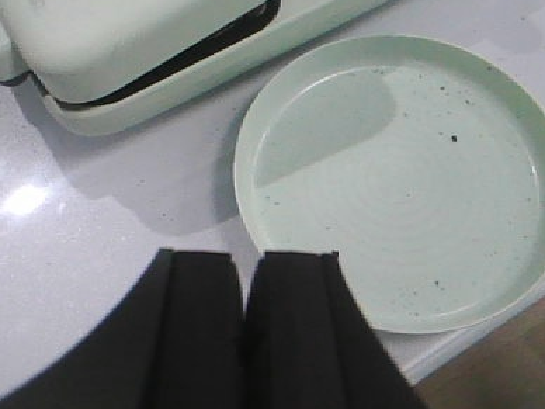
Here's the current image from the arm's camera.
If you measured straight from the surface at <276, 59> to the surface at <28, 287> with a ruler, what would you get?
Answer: Best guess: 204 mm.
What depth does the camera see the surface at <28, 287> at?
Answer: 385 mm.
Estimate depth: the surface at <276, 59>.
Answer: Its depth is about 441 mm.
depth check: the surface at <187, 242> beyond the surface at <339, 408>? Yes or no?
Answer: yes
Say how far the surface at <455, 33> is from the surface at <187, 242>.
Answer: It comes to 222 mm.
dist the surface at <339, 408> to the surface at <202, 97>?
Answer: That's roughly 367 mm.
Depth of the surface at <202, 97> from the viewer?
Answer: It's roughly 433 mm from the lens.
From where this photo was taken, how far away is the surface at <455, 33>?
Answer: Maybe 450 mm.
